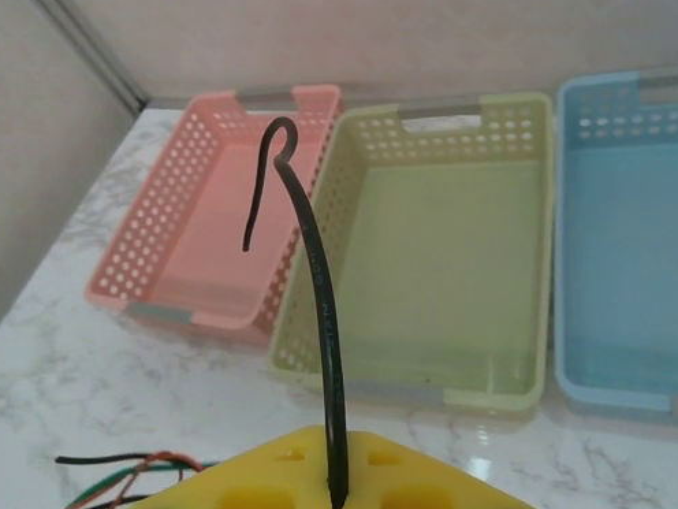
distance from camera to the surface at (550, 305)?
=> 16.5 in
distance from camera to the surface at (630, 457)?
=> 15.3 in
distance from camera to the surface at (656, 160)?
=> 19.7 in
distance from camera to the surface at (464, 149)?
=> 22.0 in
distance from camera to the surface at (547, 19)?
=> 20.3 in
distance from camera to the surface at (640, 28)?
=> 19.4 in
